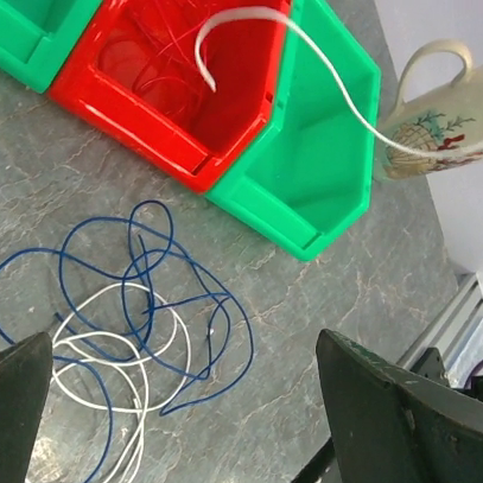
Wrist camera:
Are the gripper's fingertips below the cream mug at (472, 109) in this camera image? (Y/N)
Y

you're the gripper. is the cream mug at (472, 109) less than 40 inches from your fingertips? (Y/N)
Y

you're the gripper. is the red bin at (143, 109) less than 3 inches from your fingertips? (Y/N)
N

